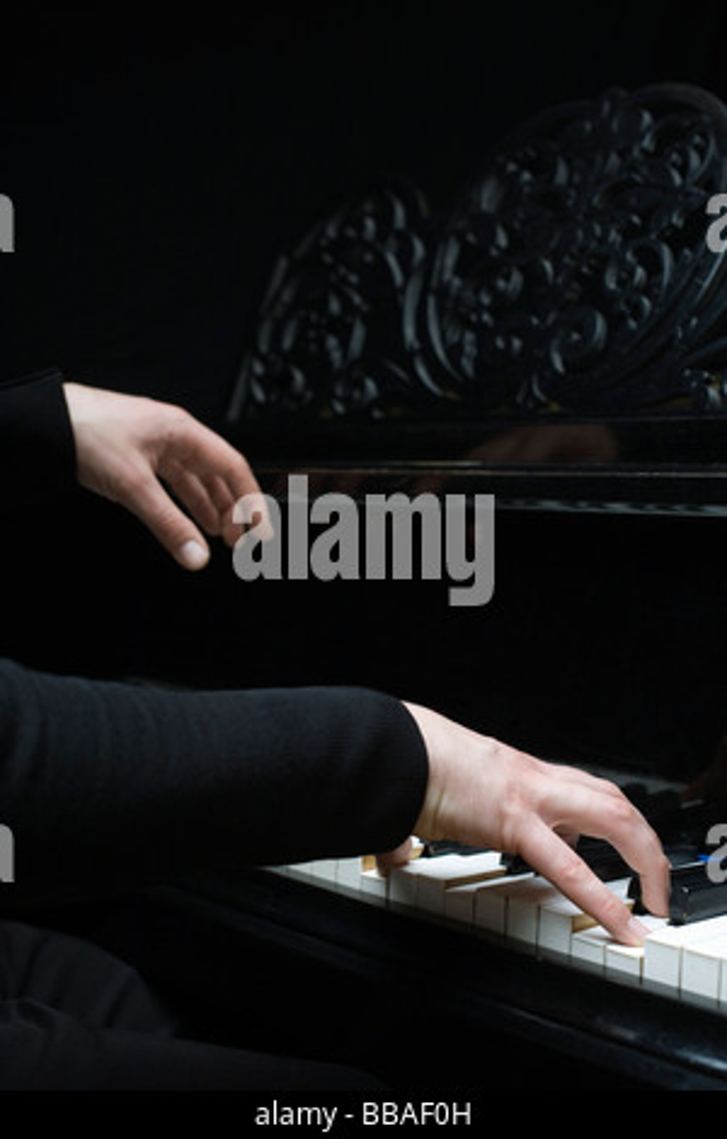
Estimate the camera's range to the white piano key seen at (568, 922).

118 cm

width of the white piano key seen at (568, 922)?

3 cm

